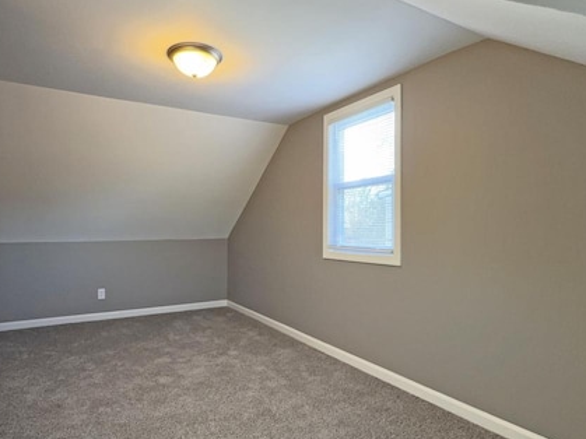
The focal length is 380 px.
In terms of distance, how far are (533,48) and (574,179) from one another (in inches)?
25.9

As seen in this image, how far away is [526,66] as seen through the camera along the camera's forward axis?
2.09 metres

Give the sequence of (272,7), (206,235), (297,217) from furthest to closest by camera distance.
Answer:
(206,235)
(297,217)
(272,7)

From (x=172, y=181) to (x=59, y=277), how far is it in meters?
1.70

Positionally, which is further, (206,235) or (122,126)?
(206,235)

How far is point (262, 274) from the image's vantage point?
4329 millimetres

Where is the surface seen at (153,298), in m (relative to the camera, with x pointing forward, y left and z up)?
(4.60, 1.75, -0.99)

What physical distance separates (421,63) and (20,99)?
9.60ft

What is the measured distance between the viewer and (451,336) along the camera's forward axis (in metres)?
2.42

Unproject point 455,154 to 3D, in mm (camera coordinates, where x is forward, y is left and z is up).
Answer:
(2415, -964, 389)

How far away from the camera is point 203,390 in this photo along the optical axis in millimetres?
2525

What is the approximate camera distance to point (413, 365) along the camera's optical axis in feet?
8.59

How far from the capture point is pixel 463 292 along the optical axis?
236 cm

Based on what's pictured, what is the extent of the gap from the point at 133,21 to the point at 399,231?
2.07m

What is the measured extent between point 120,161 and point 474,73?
300 centimetres

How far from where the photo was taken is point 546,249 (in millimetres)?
2005

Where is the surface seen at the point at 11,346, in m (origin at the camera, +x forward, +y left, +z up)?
(3.23, 2.56, -1.15)

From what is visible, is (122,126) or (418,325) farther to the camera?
(122,126)

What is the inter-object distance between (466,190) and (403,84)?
2.90 ft

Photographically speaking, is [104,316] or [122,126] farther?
[104,316]

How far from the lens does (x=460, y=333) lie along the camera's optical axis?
7.76 feet

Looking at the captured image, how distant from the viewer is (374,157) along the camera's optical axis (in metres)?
3.02

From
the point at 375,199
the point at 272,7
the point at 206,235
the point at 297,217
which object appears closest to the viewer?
the point at 272,7
